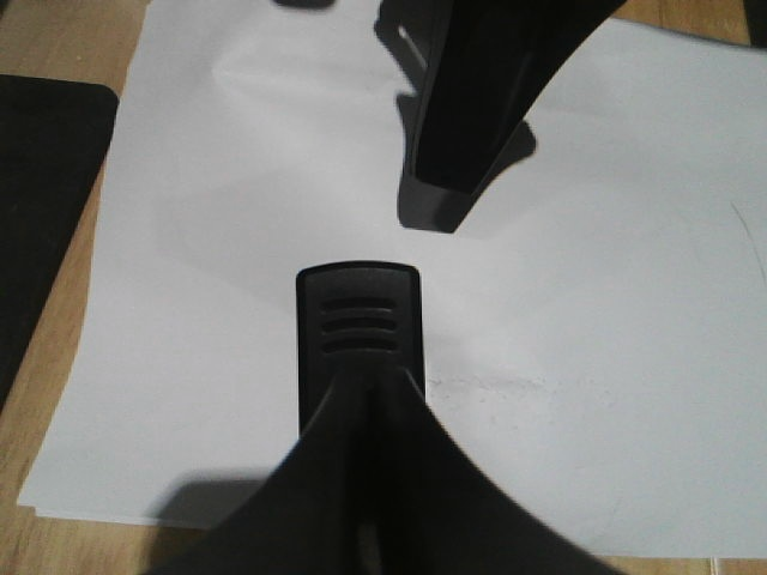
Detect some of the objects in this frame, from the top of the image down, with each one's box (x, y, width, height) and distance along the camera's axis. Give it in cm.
white paper sheet: [19, 0, 748, 557]; 22.5 cm
black plastic part: [399, 0, 225, 231]; 17.3 cm
black plastic part: [0, 75, 117, 331]; 27.0 cm
black plastic part: [296, 261, 128, 168]; 14.3 cm

